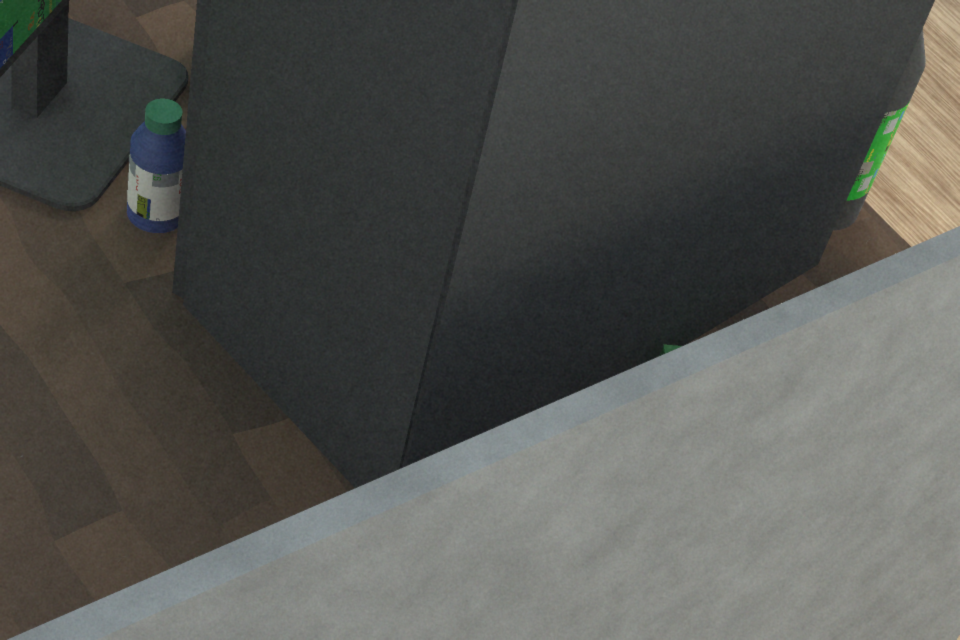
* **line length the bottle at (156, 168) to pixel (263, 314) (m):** 0.18
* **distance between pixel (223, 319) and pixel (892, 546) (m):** 0.58
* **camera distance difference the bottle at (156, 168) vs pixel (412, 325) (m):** 0.25
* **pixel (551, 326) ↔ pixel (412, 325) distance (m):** 0.15
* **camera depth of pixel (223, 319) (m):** 1.56
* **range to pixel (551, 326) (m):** 1.45
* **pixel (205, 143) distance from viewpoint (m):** 1.46
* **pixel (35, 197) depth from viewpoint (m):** 1.65
